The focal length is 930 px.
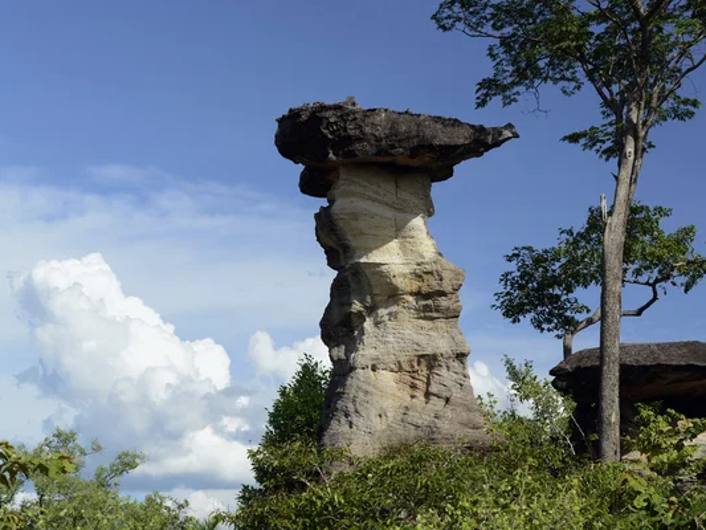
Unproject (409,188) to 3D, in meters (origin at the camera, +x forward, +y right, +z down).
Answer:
(22.71, 1.38, -1.85)

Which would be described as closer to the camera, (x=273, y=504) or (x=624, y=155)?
(x=273, y=504)

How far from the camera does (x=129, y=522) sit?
14.4 m

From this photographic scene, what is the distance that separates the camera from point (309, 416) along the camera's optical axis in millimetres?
25580

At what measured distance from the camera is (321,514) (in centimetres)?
1557

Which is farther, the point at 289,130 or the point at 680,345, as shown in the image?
the point at 680,345

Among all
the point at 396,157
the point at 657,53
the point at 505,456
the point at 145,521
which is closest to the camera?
the point at 145,521

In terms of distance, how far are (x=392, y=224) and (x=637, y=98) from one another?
7463 mm

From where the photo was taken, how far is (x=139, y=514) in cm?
1587

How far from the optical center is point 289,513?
54.2 ft

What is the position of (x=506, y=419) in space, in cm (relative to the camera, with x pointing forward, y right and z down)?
(2266, 372, 374)

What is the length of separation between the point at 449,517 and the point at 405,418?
8.17 m

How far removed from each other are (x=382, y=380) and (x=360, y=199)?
14.2 ft

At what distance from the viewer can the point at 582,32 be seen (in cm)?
2487

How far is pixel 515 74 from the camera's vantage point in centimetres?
2656

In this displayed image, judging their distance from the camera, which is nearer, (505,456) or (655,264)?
(505,456)

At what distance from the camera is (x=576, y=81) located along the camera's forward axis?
26.4 m

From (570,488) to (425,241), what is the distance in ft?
27.6

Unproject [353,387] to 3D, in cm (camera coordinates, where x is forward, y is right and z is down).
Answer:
(2094, 0, 275)

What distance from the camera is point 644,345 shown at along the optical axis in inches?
1035

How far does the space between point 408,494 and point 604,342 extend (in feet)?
29.1

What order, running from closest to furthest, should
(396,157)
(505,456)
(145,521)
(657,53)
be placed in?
(145,521) → (505,456) → (396,157) → (657,53)

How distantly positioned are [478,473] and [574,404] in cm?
1351
